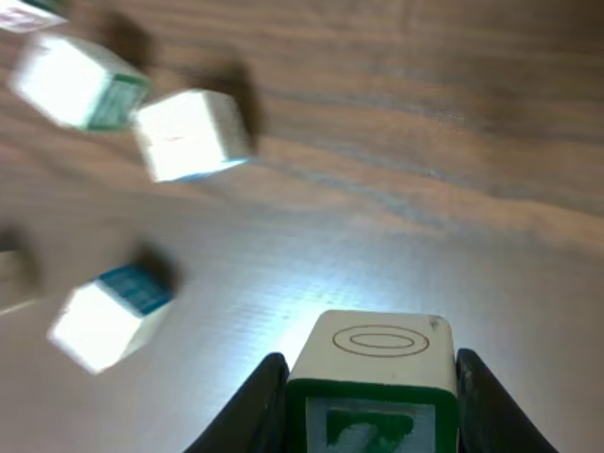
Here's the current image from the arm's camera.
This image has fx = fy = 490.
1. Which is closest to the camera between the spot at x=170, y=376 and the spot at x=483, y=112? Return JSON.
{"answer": "spot at x=483, y=112"}
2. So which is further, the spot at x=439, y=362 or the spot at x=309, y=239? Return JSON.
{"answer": "spot at x=309, y=239"}
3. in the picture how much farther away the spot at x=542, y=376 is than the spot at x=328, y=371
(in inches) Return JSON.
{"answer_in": 4.9}
